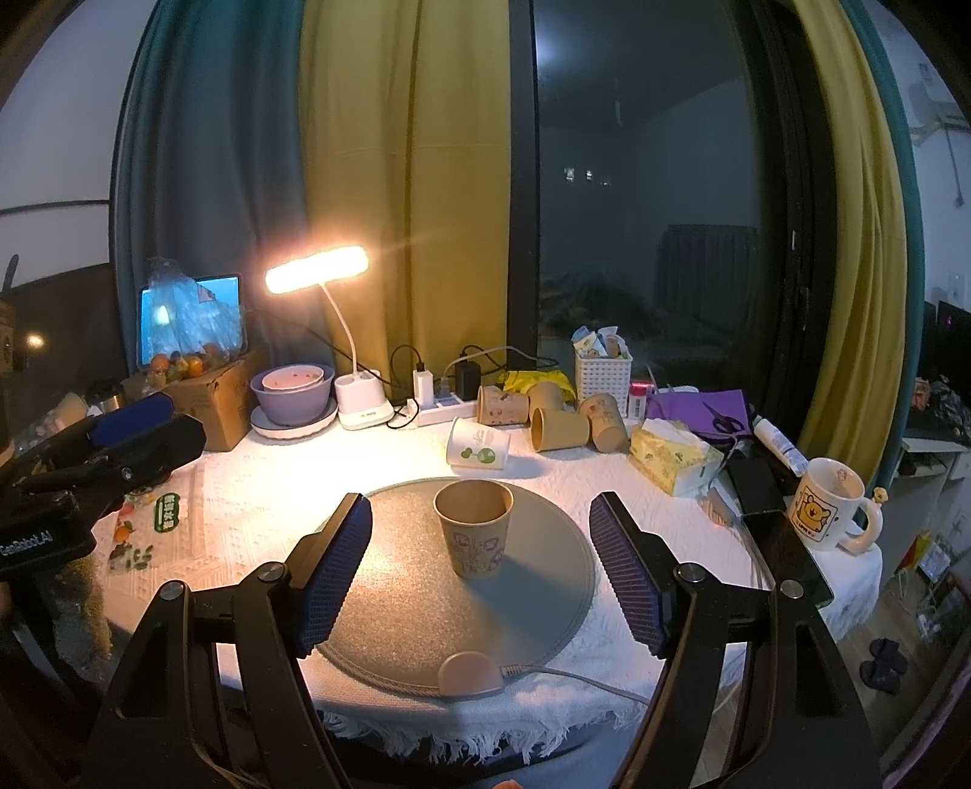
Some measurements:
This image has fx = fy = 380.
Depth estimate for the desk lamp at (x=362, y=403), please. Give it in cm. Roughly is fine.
approximately 69 centimetres
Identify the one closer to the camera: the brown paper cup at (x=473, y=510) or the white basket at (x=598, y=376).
the brown paper cup
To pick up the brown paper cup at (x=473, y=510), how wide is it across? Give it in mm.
approximately 58 millimetres
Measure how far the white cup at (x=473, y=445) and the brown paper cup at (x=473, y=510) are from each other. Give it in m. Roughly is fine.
approximately 0.16 metres
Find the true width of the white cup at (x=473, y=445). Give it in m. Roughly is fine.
approximately 0.09 metres
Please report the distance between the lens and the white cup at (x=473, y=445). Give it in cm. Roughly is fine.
approximately 52 centimetres
